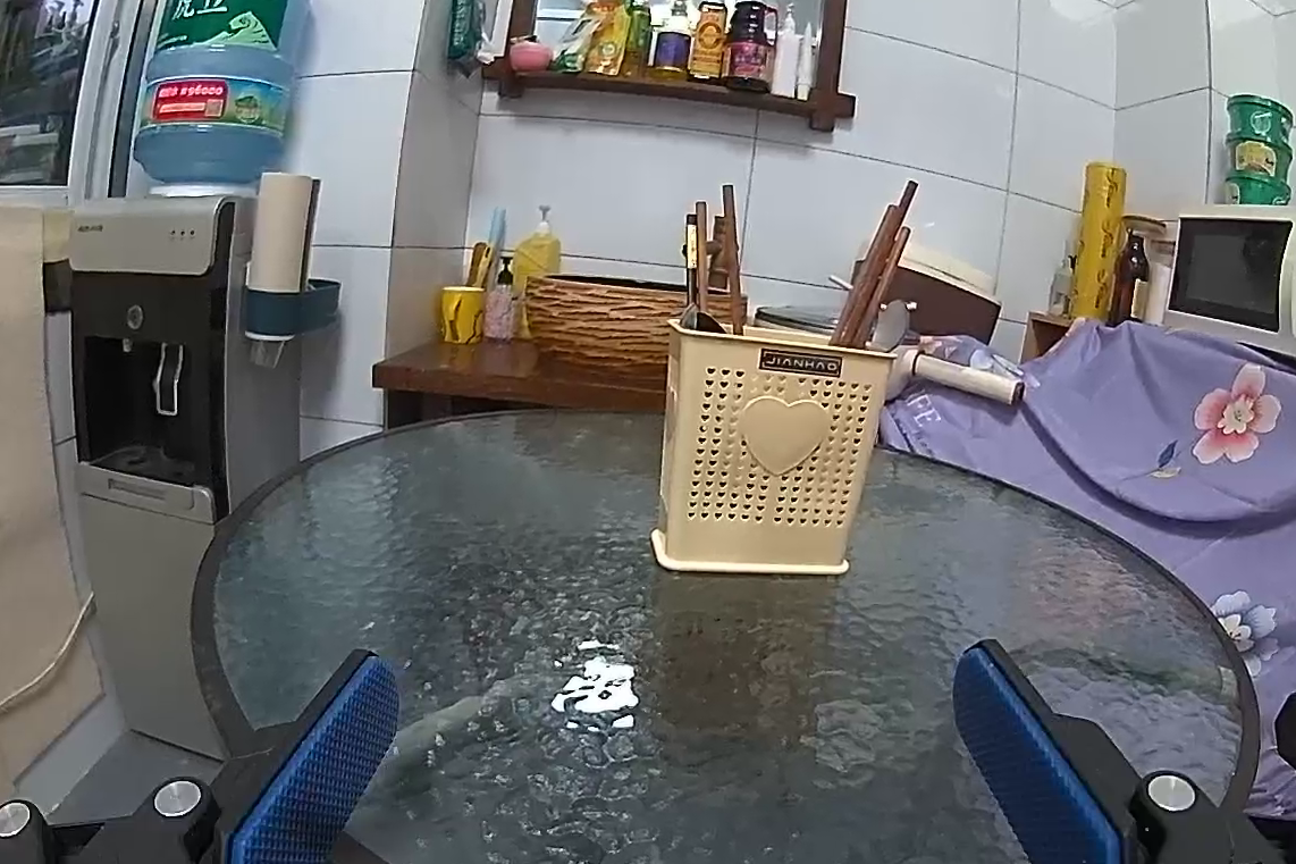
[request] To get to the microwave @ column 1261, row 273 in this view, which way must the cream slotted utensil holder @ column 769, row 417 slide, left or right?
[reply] right
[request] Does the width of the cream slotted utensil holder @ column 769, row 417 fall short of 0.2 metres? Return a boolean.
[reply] true
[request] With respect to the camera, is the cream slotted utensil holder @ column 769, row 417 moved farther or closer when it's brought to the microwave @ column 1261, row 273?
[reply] farther
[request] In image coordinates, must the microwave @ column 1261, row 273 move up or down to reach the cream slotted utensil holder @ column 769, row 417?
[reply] down
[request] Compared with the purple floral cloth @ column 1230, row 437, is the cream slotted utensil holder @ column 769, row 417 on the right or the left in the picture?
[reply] left
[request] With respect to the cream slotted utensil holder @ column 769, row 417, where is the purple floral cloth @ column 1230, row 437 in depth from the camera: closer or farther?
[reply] farther
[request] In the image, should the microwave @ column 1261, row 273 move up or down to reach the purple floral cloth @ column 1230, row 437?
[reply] down
